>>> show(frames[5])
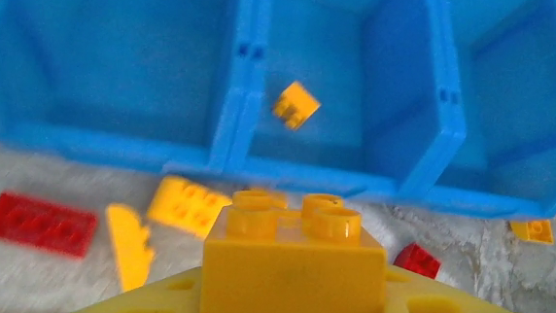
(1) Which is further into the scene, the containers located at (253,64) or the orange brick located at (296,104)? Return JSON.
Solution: {"value": "orange brick"}
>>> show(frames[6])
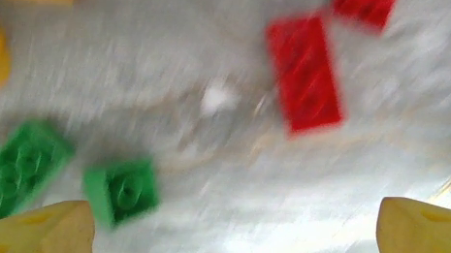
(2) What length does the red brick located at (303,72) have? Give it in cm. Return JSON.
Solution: {"value_cm": 6.3}
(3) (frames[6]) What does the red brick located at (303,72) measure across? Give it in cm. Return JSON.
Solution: {"value_cm": 3.1}
